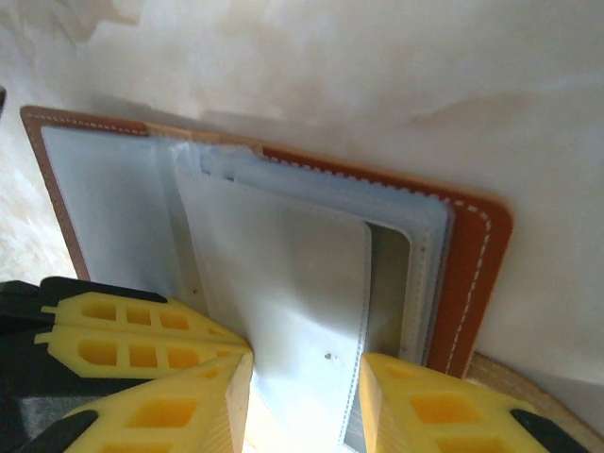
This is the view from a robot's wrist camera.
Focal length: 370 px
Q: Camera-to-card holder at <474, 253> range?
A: 7.3cm
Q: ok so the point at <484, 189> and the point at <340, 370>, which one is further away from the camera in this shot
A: The point at <340, 370>
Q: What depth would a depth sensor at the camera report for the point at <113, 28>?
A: 10.7cm
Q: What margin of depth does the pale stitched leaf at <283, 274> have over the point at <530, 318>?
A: 2.2cm
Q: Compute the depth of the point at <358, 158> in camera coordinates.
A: 8.3cm
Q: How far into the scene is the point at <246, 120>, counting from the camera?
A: 9.5cm
